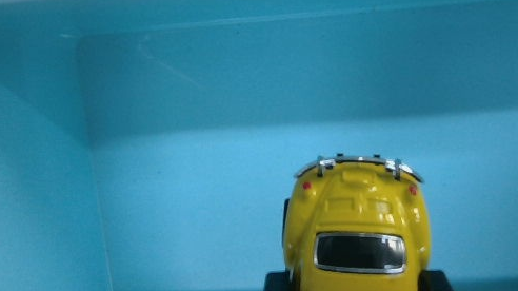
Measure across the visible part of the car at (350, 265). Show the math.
Actual span ≈ 4.3 cm
Edges: (285, 265), (426, 265)
Apparent span = 426 - 285 = 141 px
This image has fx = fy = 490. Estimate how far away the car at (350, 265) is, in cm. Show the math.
Distance = focal length × actual span / apparent span = 490 × 4.3 / 141 = 14.9 cm
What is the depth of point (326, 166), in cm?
15.5
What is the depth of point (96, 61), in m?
0.274
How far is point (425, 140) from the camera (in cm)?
26.9
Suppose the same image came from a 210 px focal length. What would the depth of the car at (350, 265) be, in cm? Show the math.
Distance = focal length × actual span / apparent span = 210 × 4.3 / 141 = 6.4 cm
